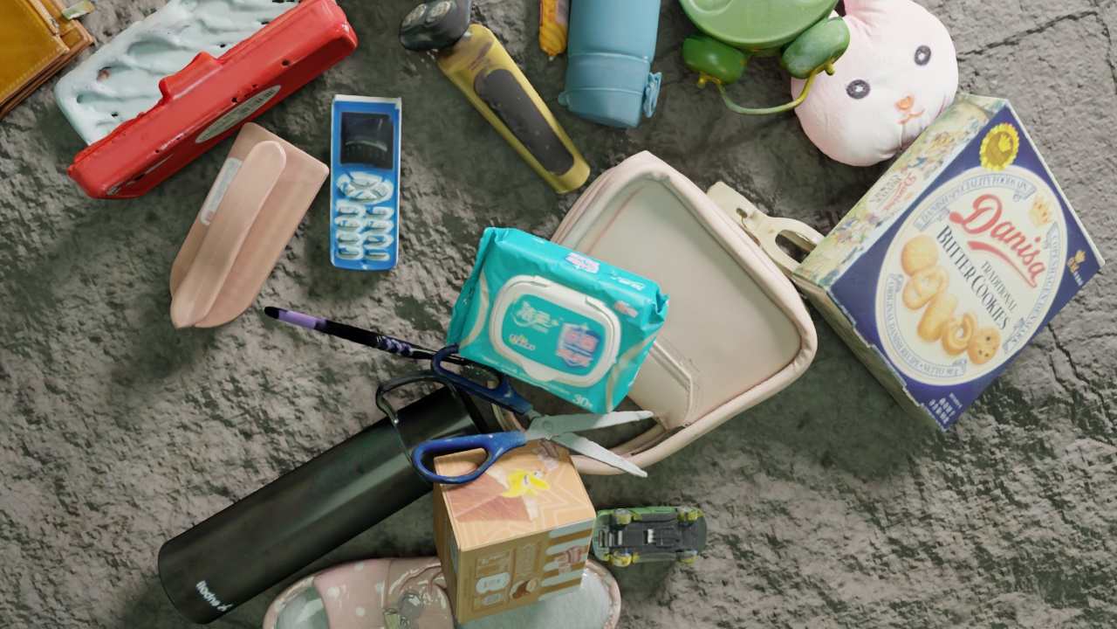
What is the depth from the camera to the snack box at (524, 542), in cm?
56.6
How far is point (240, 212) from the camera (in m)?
0.523
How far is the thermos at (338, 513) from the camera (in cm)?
58.2
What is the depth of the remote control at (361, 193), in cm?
58.0
